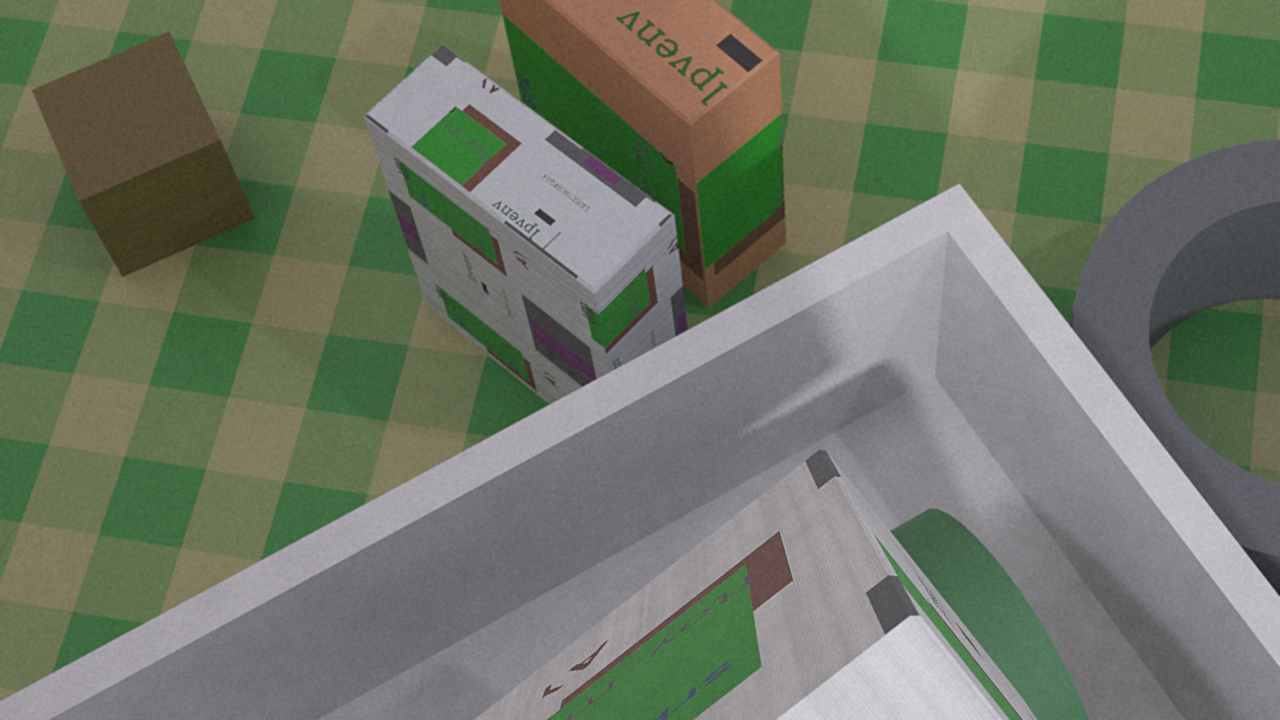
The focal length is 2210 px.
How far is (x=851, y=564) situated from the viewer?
0.291m

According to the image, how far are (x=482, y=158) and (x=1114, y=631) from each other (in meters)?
0.188

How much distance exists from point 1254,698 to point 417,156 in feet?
0.717

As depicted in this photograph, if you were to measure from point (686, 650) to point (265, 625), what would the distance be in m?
0.181

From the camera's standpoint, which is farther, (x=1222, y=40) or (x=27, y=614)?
(x=1222, y=40)

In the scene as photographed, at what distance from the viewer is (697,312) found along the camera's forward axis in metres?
0.580

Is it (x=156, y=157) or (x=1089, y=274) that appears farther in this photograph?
(x=156, y=157)

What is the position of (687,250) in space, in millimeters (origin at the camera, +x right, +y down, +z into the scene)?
(12, -28, 562)

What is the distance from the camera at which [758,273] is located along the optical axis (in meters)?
0.584

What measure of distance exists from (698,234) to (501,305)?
0.172 ft

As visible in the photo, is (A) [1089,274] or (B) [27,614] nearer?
(A) [1089,274]

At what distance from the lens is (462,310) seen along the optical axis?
0.565 meters

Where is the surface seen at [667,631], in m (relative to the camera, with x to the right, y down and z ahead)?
(0.004, 0.043, 0.349)

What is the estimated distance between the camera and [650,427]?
0.500 metres

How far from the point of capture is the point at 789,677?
0.257 meters

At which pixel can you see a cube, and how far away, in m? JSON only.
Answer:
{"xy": [143, 154], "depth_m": 0.569}

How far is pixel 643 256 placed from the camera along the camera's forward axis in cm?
48.9

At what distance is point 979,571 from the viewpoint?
463mm
